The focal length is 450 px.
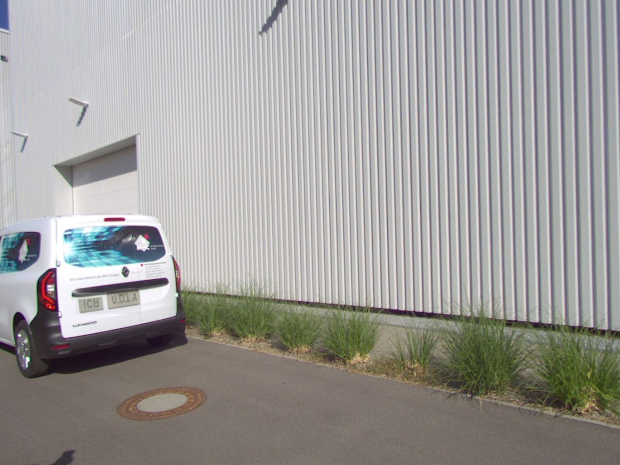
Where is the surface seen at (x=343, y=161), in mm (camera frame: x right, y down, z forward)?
(573, -1194, 7944)

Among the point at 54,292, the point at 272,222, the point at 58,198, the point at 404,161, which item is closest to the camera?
the point at 54,292

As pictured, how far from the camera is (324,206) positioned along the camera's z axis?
324 inches

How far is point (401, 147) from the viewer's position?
721cm

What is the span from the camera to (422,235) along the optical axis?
6.96 meters

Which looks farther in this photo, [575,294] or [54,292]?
[575,294]

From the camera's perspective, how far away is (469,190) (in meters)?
6.50

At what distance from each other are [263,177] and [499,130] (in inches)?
183

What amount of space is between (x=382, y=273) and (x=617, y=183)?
3.37 metres

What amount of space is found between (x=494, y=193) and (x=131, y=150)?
1157cm

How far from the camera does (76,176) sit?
673 inches

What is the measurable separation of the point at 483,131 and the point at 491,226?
4.20ft

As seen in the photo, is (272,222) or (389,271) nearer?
(389,271)

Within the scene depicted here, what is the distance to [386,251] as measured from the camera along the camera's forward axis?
290 inches

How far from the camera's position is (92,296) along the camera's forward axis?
4.84 meters

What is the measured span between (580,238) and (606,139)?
46.0 inches

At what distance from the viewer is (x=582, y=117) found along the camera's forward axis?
18.5 ft

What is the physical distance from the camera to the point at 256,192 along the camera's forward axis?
939 cm

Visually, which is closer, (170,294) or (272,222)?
(170,294)

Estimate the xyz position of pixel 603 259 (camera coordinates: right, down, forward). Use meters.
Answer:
(3.44, 0.31, 5.44)

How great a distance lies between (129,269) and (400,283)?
13.5 feet

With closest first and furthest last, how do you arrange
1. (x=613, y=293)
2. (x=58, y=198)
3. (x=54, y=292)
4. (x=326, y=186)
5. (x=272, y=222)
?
1. (x=54, y=292)
2. (x=613, y=293)
3. (x=326, y=186)
4. (x=272, y=222)
5. (x=58, y=198)

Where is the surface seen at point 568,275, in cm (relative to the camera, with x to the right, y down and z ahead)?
(321, 53, 573)
